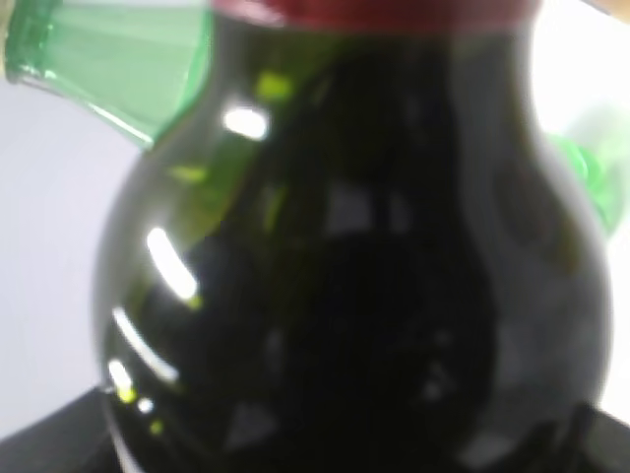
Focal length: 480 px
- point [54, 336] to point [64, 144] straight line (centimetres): 17
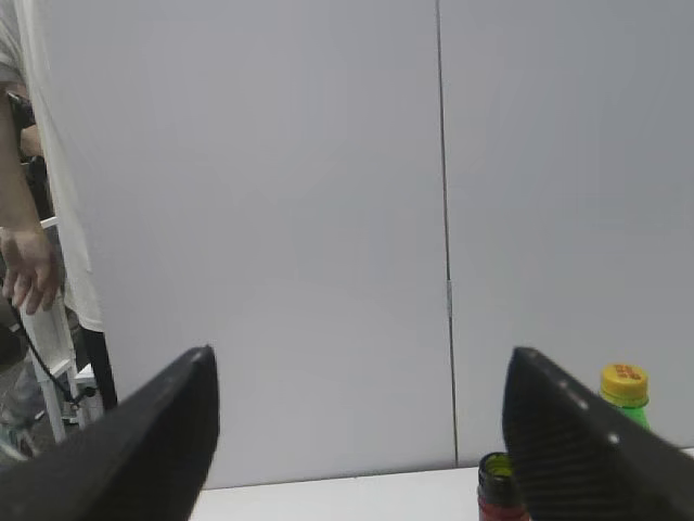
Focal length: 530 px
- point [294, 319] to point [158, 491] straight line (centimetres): 52
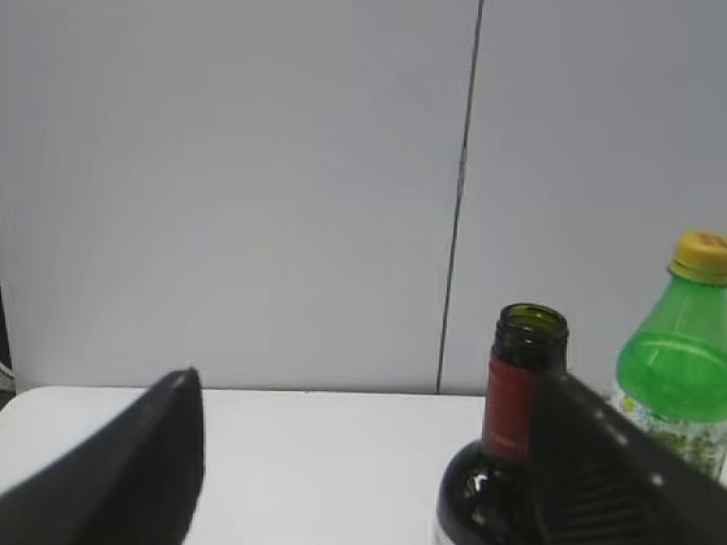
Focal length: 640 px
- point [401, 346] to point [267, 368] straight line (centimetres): 13
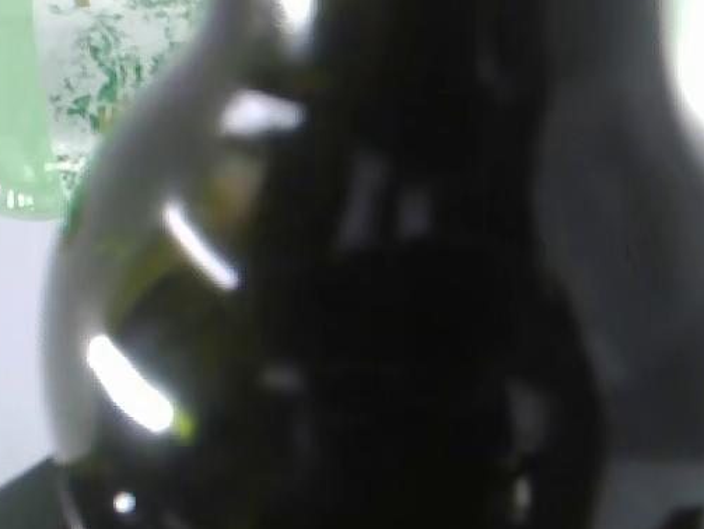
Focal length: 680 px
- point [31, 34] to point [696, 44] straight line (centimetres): 16
